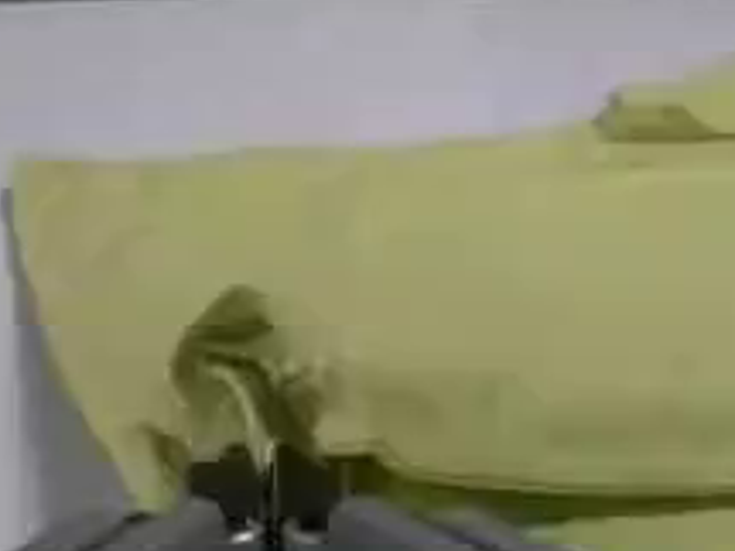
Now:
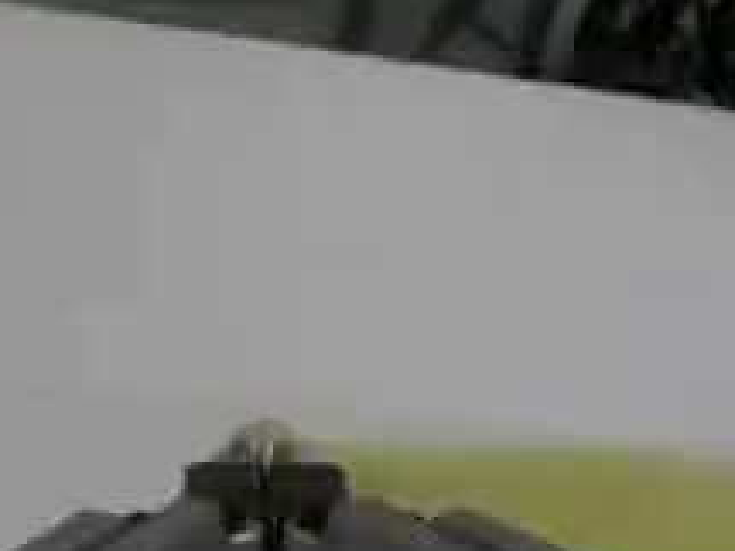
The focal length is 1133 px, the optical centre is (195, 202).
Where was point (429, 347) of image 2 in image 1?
[244, 126]
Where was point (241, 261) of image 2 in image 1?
[110, 104]
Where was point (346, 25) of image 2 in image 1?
hidden
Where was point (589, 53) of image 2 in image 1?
hidden
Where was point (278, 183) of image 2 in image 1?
[142, 65]
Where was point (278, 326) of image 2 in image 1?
[134, 129]
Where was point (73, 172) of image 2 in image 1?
out of view
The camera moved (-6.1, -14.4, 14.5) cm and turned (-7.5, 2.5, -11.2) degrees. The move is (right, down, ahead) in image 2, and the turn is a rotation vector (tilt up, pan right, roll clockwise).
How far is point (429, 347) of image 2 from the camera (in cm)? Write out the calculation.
Same point in image 1: (244, 126)
Lens distortion: small
Corrected for the turn = (244, 126) rotated by (7.5, -2.5, 11.2) degrees = (224, -18)
Shift in y = -18 − 347 = -365 px
Pixels from centre = -18 − 202 = -220 px
Depth = (focal length × move down − pixels from centre × move ahead) / shift = (1133 × (-14.4) − (-220) × 14.5) / (-365) = (-16315.2 − (-3190)) / (-365) = -13125.2 / (-365) = 36.0 cm
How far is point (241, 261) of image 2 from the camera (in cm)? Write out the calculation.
Same point in image 1: (110, 104)
Lens distortion: small
Corrected for the turn = (110, 104) rotated by (7.5, -2.5, 11.2) degrees = (94, -68)
Shift in y = -68 − 261 = -329 px
Pixels from centre = -68 − 202 = -270 px
Depth = (focal length × move down − pixels from centre × move ahead) / shift = (1133 × (-14.4) − (-270) × 14.5) / (-329) = (-16315.2 − (-3915)) / (-329) = -12400.2 / (-329) = 37.7 cm
